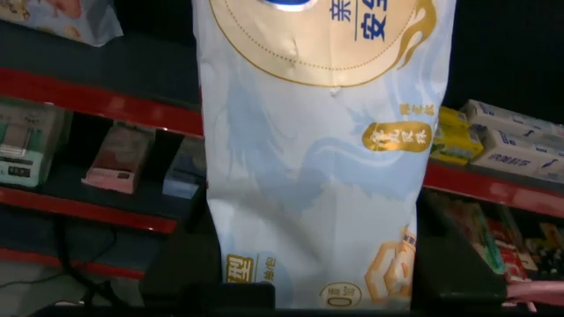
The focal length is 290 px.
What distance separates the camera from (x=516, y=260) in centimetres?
82.8

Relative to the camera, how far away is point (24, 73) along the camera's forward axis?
40.9 centimetres

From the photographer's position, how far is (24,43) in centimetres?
43.5

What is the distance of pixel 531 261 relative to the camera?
837 mm

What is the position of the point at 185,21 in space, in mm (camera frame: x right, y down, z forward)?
(-155, -239, 498)

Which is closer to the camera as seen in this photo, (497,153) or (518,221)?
(497,153)

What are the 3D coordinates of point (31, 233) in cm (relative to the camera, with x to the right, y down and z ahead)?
(-83.3, 24.6, 100.3)

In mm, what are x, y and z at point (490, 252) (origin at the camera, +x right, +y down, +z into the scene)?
(607, 257, 819)

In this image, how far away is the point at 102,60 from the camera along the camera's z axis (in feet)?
1.455

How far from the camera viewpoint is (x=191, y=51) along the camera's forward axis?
1.616 feet

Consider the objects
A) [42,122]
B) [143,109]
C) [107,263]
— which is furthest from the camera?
[107,263]

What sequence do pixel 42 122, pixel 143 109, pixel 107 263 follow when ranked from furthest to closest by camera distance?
1. pixel 107 263
2. pixel 42 122
3. pixel 143 109

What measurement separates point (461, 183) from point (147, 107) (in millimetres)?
494

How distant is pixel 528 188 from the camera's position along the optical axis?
0.468m

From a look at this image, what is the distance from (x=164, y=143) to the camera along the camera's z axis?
2.753ft

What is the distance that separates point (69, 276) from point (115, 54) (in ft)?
3.176

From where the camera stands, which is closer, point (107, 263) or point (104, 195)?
point (104, 195)

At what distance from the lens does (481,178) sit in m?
0.458

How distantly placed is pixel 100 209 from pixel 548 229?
4.346 feet

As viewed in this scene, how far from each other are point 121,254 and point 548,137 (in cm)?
122.9

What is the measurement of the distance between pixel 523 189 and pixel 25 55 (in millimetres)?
786

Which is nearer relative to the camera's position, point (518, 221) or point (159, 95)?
point (159, 95)

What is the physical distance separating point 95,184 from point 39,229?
0.487 metres
